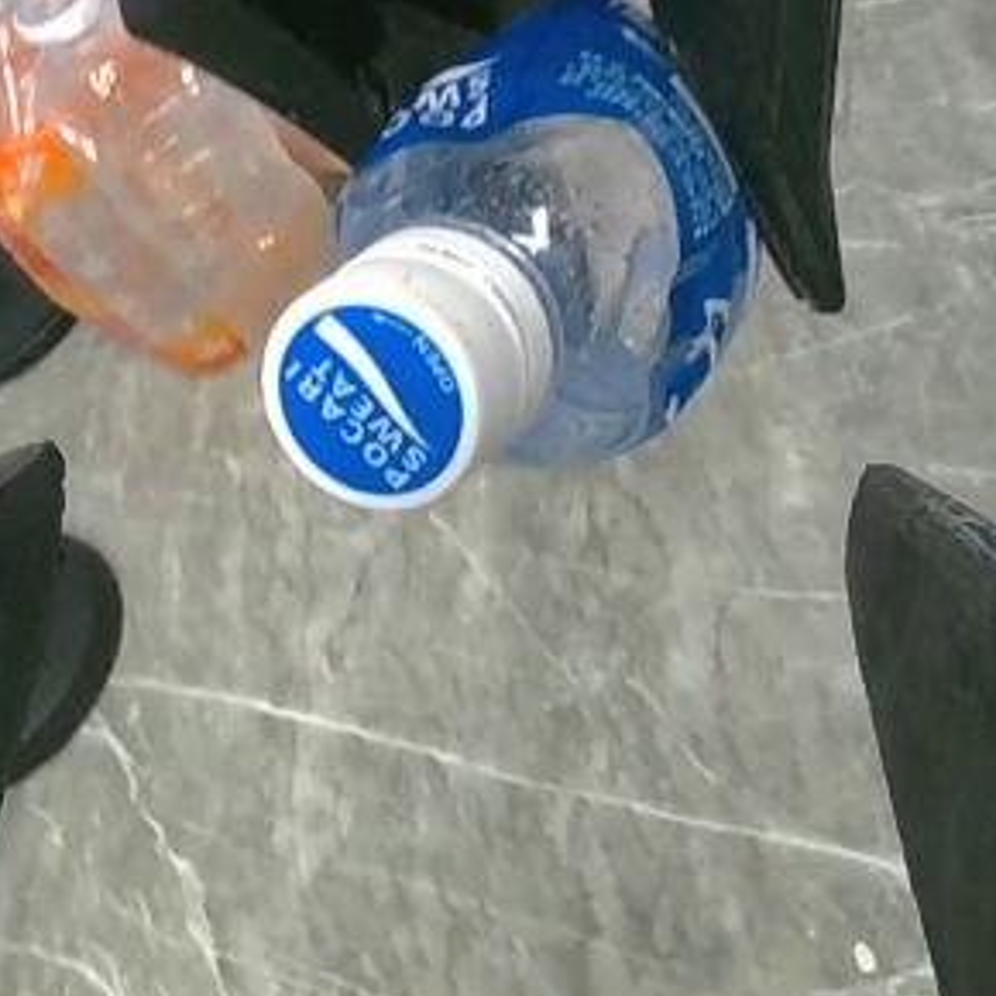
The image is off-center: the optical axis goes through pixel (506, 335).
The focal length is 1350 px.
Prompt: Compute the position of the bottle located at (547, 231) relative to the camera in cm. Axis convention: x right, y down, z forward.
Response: (0.6, -1.4, 18.7)

